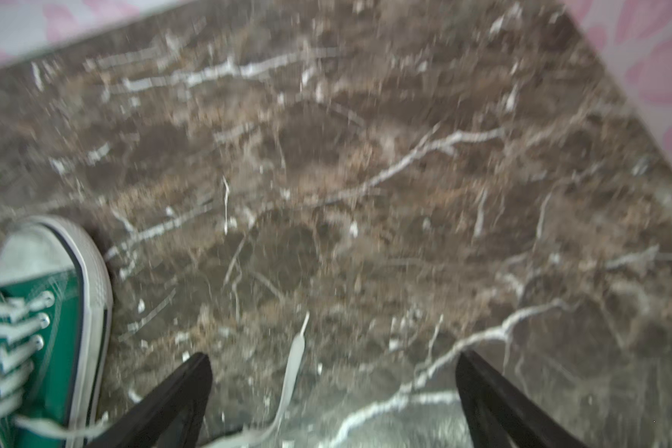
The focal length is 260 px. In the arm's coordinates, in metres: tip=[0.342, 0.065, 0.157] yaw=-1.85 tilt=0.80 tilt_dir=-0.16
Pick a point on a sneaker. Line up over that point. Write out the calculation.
Sneaker: at (46, 329)
Going straight down, the gripper lands at: (349, 334)
Error right in the image ≈ -0.255 m
Error up in the image ≈ 0.006 m
Image right, in the arm's axes = (cos(yaw), sin(yaw)) = (cos(-1.85), sin(-1.85)) = (-0.276, -0.961)
Image up, in the arm's axes = (-sin(yaw), cos(yaw)) = (0.961, -0.276)
Move = error right × image right + error up × image up = -0.255 × (-0.276, -0.961) + 0.006 × (0.961, -0.276) = (0.076, 0.243) m
Target = tip + move = (0.342, 0.065) + (0.076, 0.243) = (0.418, 0.308) m
Distance to move = √(0.076² + 0.243²) = 0.255 m
Already lined up (within 0.02 m)? 0.255 ≥ 0.02, so no
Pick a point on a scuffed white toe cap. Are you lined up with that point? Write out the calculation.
Scuffed white toe cap: at (34, 255)
Going straight down, the gripper lands at: (349, 334)
Error right in the image ≈ -0.273 m
Error up in the image ≈ 0.063 m
Image right, in the arm's axes = (cos(yaw), sin(yaw)) = (cos(-1.85), sin(-1.85)) = (-0.276, -0.961)
Image up, in the arm's axes = (-sin(yaw), cos(yaw)) = (0.961, -0.276)
Move = error right × image right + error up × image up = -0.273 × (-0.276, -0.961) + 0.063 × (0.961, -0.276) = (0.136, 0.245) m
Target = tip + move = (0.342, 0.065) + (0.136, 0.245) = (0.478, 0.310) m
Distance to move = √(0.136² + 0.245²) = 0.280 m
Lined up (within 0.02 m)? 0.280 ≥ 0.02, so no
